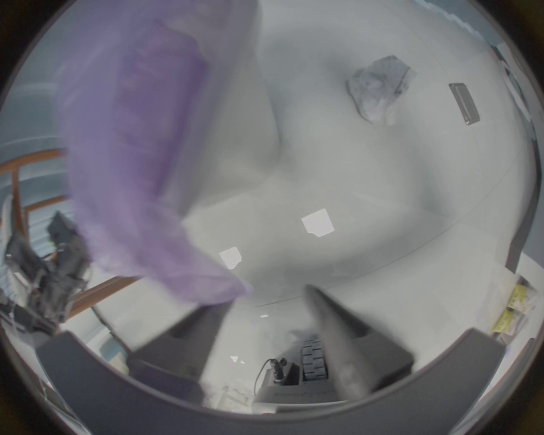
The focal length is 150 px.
From the viewpoint of this photo, pixel x=212, y=245 is 32.7 centimeters away.
From the viewpoint of this photo, pixel x=392, y=234 is 24.3 centimeters away.
From the viewpoint of this photo, pixel x=342, y=100 is 20.3 centimeters away.
From the viewpoint of this photo, pixel x=261, y=332 is 39.0 centimeters away.
From the viewpoint of this photo, pixel x=293, y=341 is 37.5 centimeters away.
From the viewpoint of this photo, pixel x=391, y=124 is 19.4 centimeters away.
Pixel x=284, y=309 appears at a camera distance of 34.6 centimeters.
The distance from pixel x=391, y=124 to pixel x=293, y=341 is 61.1 centimeters.
